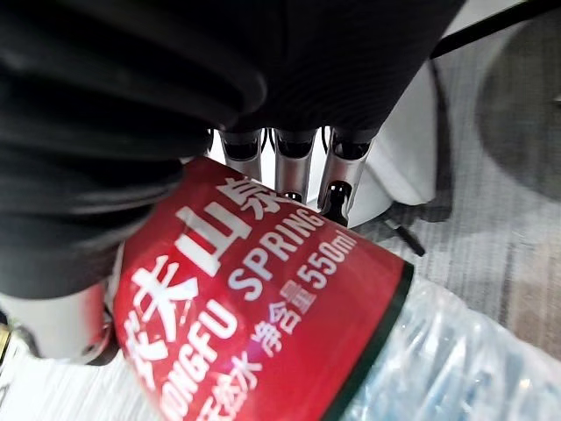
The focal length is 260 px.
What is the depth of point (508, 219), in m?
0.472
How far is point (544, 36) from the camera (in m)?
0.558
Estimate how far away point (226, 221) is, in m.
0.078
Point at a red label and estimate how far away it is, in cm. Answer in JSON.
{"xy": [252, 303], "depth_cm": 6.5}
